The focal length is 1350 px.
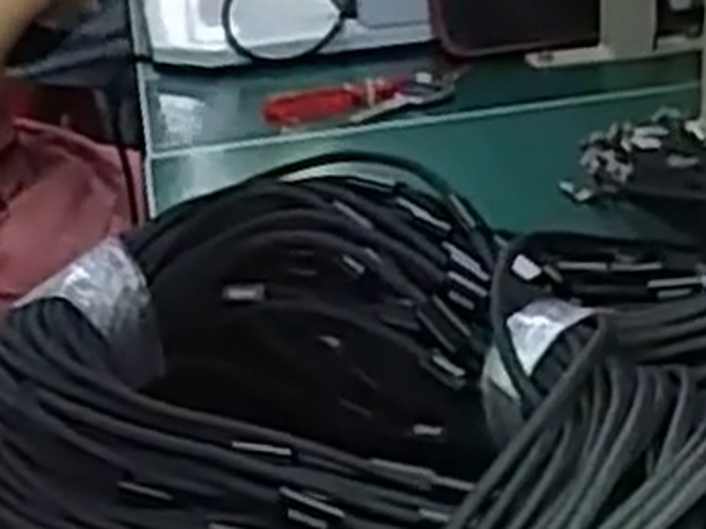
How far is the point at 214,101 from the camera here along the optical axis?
0.990 meters

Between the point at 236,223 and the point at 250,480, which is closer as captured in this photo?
the point at 250,480

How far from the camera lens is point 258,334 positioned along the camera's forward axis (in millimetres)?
459

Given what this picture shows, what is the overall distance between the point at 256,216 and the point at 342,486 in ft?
0.412

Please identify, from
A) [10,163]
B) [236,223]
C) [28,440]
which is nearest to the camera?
[28,440]

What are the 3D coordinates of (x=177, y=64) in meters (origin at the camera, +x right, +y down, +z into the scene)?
(-0.126, -0.143, 0.998)

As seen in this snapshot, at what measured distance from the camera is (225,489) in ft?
1.214

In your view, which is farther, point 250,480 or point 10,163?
point 10,163

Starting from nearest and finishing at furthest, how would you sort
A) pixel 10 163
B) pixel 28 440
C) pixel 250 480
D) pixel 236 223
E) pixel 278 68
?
pixel 250 480 < pixel 28 440 < pixel 236 223 < pixel 278 68 < pixel 10 163

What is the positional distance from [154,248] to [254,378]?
0.185 ft

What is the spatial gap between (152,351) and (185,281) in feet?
0.090

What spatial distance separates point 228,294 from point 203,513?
0.109 m

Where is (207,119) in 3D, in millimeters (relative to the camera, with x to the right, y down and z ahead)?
(-105, -103, 992)

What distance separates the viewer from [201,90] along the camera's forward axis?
989 mm

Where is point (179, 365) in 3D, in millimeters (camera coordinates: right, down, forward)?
(-61, 36, 474)

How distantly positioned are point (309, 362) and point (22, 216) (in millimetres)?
837

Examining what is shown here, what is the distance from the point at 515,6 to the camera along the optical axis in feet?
3.193

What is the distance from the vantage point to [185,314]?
0.471 m

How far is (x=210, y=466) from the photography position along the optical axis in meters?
0.374

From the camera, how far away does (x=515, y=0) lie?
3.193 ft

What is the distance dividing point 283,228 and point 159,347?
0.065 meters

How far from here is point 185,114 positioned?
3.265 ft

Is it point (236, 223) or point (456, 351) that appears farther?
point (236, 223)
